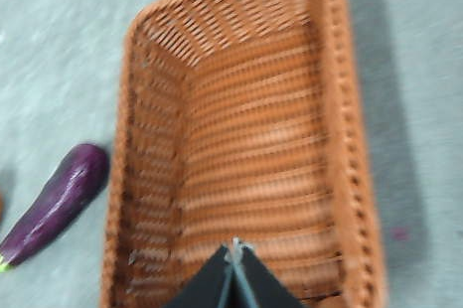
**Question:** From the camera's view, which side of the gripper, left or right, is the same side the eggplant is on?
a. left b. right
**Answer:** a

**Question:** Which border of the image, right or left, is farther from the eggplant?
a. left b. right
**Answer:** b

